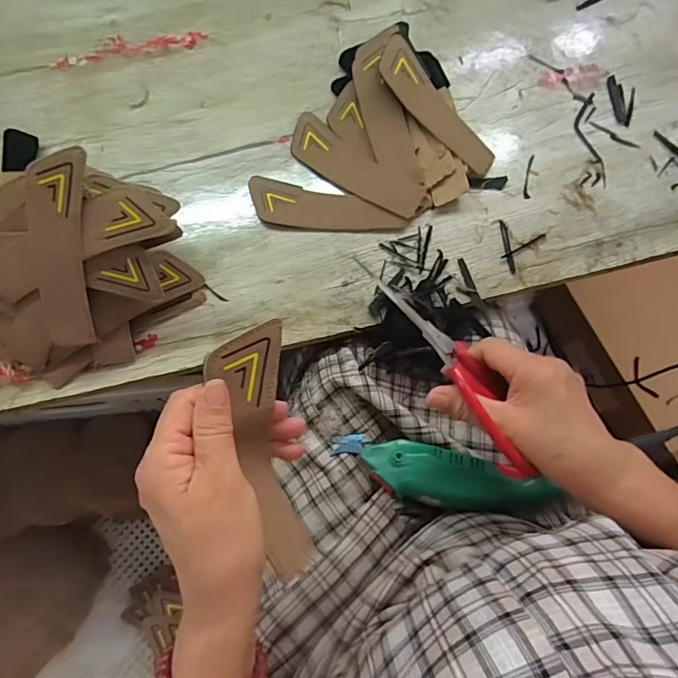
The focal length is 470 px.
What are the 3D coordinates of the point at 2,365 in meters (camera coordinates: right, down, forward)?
(-0.308, 0.024, 0.433)

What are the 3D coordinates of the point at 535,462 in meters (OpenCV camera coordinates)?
(0.127, 0.079, 0.305)

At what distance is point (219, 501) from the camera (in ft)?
0.750

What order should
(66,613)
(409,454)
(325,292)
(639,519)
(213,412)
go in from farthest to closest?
(66,613), (325,292), (409,454), (639,519), (213,412)

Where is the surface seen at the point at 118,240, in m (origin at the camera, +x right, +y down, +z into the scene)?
(-0.177, -0.080, 0.380)

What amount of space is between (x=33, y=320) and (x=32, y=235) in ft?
0.238

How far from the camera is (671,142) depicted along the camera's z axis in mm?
490

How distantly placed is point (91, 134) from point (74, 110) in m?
0.043

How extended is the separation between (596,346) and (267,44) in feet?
2.434

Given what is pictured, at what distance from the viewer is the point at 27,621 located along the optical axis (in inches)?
25.96

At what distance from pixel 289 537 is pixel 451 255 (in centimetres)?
29.8

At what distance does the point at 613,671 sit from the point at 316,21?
62.1 centimetres

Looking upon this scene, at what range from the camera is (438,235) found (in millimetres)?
463

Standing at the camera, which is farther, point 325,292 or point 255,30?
point 255,30

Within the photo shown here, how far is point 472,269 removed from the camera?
0.454 meters

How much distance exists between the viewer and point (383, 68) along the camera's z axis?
466mm

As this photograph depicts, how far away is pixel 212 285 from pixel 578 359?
29.60 inches

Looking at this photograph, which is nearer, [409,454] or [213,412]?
[213,412]

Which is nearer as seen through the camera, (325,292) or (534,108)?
(325,292)

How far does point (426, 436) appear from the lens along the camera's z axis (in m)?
0.423

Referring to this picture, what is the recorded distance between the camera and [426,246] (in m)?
0.459

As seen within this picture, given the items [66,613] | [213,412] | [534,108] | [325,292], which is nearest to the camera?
[213,412]

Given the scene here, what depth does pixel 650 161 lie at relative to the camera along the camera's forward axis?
481 millimetres
